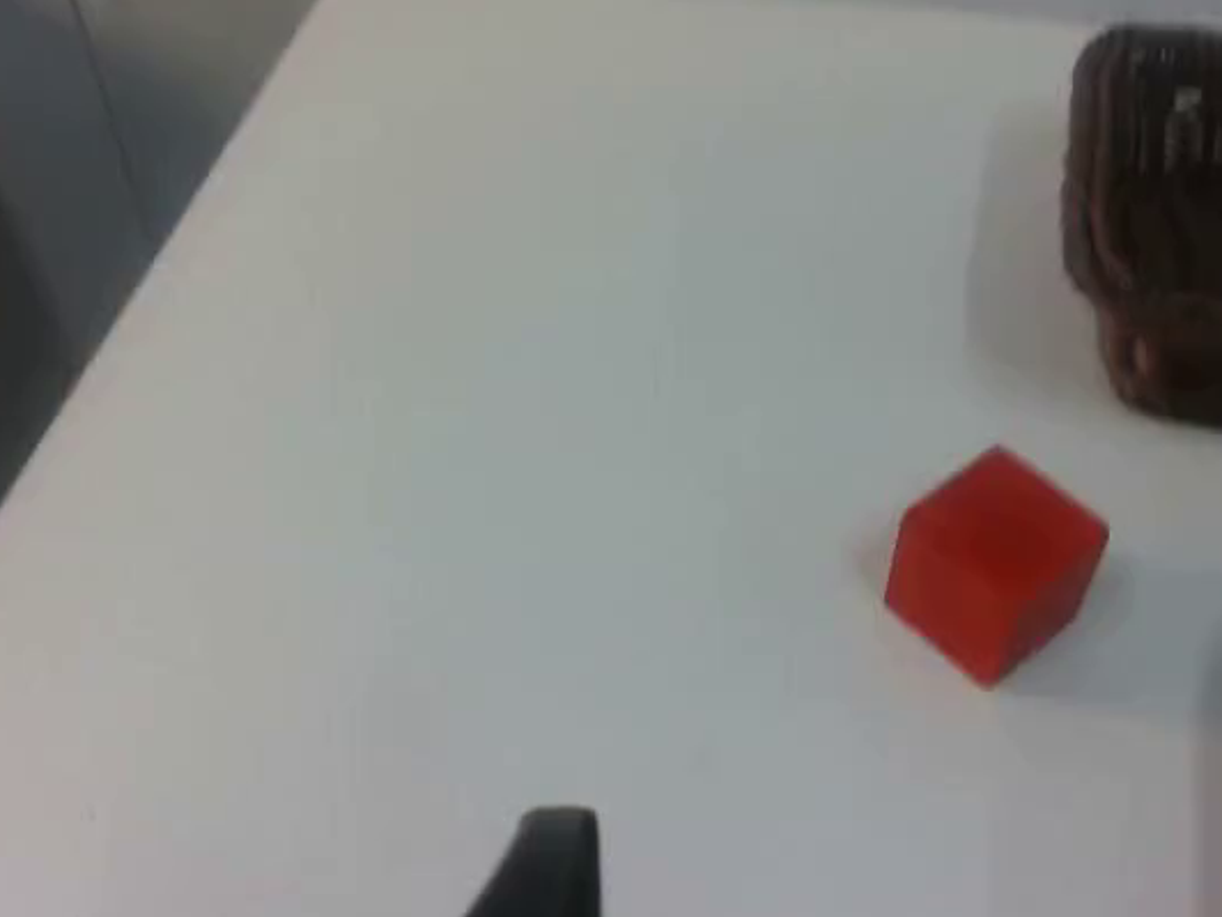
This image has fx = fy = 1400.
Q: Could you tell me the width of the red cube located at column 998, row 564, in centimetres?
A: About 7 centimetres.
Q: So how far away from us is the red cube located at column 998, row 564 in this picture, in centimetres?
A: 45 centimetres or so.
